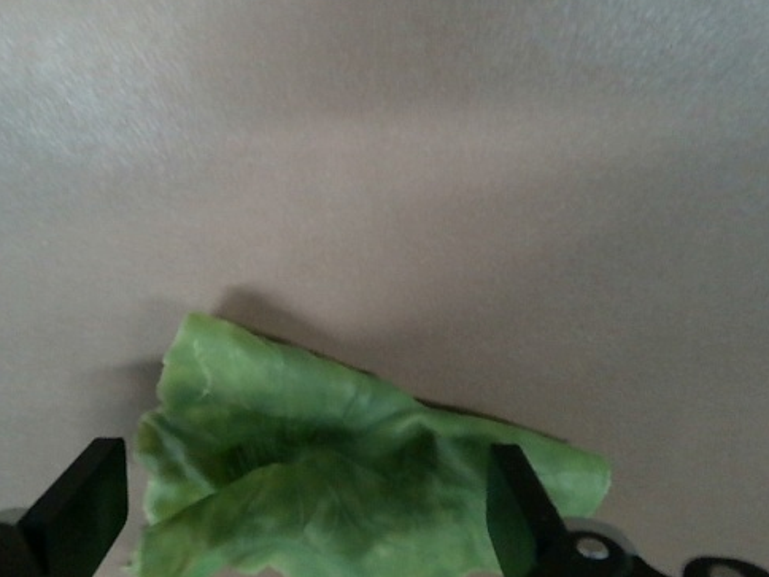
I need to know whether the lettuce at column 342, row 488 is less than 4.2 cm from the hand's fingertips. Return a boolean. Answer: True
